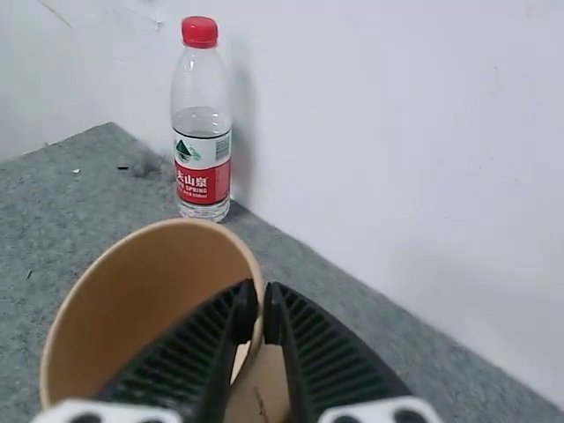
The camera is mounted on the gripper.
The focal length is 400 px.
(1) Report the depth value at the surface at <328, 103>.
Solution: 14.5 in
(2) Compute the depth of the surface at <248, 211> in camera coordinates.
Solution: 19.8 in
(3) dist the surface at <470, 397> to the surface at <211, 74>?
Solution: 14.7 in
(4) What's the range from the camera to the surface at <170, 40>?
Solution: 17.9 in
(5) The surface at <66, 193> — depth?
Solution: 19.4 in
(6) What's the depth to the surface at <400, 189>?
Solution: 14.5 in
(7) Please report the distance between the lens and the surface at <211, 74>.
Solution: 14.8 in
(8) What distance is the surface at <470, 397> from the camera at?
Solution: 13.9 in
